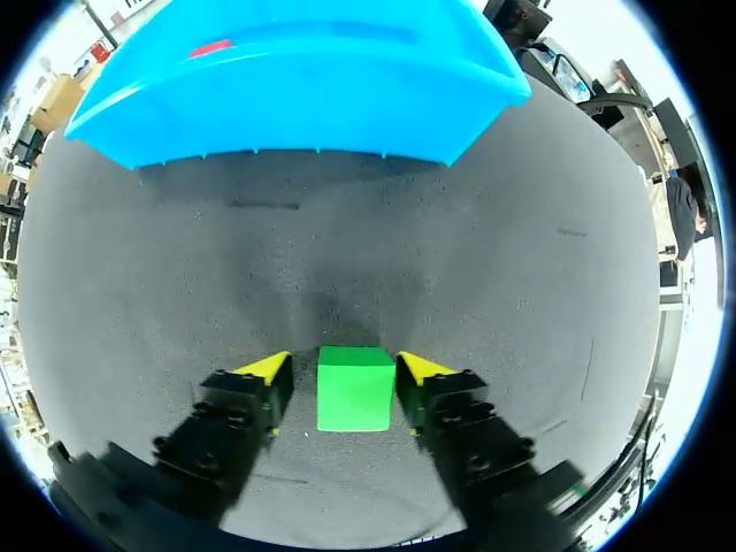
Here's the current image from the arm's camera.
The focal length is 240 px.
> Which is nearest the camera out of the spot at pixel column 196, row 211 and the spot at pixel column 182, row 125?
The spot at pixel column 182, row 125
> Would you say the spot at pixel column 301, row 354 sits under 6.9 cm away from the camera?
No
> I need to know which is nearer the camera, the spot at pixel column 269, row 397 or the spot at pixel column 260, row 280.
The spot at pixel column 269, row 397
